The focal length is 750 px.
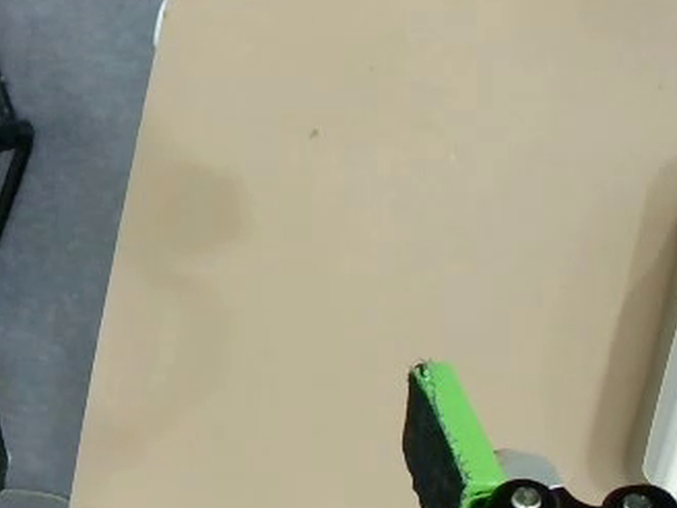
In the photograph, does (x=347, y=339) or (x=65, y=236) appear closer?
(x=347, y=339)

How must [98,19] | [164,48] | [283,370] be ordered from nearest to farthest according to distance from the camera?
[164,48] → [283,370] → [98,19]

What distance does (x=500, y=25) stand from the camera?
1.122 feet

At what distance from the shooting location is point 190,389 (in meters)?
0.35

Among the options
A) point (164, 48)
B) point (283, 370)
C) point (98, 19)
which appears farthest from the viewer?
point (98, 19)

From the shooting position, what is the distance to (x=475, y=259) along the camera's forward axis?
361 millimetres

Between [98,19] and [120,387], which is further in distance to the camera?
[98,19]

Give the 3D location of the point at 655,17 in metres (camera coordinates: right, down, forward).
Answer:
(0.167, -0.117, 0.352)

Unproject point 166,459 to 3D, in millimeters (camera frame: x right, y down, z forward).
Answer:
(-84, 104, 360)

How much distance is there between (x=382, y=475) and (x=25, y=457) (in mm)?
1220

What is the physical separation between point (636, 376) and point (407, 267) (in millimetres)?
148

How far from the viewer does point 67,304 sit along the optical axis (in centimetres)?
132.2

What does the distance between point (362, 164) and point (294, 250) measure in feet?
0.17

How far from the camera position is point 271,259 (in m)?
0.35

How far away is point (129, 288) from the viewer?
13.45 inches

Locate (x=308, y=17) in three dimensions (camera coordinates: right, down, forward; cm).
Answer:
(-1.2, -10.7, 33.0)

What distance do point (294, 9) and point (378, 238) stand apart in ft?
0.37

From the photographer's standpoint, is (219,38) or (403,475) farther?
(403,475)

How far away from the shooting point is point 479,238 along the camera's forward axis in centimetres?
35.9

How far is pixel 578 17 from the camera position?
13.65 inches

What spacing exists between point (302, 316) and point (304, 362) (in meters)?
0.02

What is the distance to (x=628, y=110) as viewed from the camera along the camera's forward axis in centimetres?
35.9

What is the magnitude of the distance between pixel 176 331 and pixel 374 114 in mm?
138
